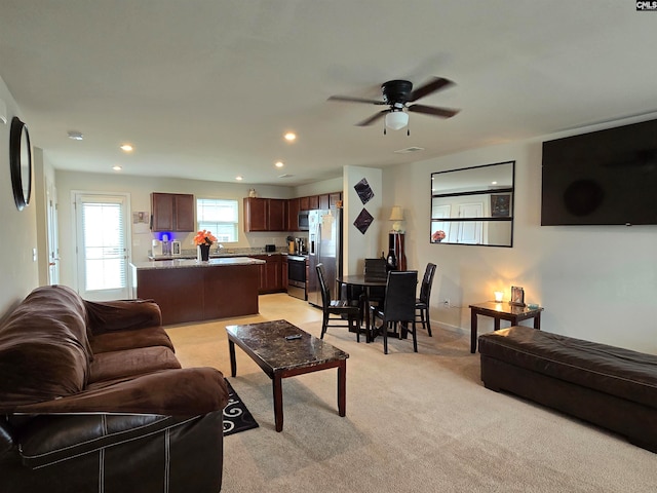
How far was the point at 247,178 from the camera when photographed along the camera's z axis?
7.47m

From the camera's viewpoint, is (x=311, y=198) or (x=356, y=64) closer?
(x=356, y=64)

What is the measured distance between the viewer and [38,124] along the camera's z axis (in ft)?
12.0

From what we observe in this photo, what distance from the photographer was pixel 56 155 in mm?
5191

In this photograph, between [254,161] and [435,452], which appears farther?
[254,161]

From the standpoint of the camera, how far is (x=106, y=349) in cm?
290

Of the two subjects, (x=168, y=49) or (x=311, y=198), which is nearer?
(x=168, y=49)

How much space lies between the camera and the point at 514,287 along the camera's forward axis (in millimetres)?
4309

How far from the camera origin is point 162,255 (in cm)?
727

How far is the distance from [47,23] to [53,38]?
0.17 m

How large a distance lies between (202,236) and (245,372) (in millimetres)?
2876

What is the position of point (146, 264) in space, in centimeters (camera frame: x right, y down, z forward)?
(-274, 27, 550)

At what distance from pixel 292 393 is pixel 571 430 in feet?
6.85

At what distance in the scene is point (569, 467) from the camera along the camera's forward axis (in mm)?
2152

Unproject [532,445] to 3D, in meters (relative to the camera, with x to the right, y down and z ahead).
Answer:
(1.33, 1.30, 2.38)

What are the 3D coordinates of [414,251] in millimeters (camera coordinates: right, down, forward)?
(1350, 73, 5754)

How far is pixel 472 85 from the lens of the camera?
8.68 feet

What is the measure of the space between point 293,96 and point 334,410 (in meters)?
2.47

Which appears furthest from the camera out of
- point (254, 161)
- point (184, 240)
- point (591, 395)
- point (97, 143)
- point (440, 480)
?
point (184, 240)

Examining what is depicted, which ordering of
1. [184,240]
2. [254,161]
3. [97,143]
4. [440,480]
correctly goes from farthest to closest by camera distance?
1. [184,240]
2. [254,161]
3. [97,143]
4. [440,480]

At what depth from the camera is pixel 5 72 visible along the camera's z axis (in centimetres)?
241

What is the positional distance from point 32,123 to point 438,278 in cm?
517

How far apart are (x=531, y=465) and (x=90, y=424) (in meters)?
2.36
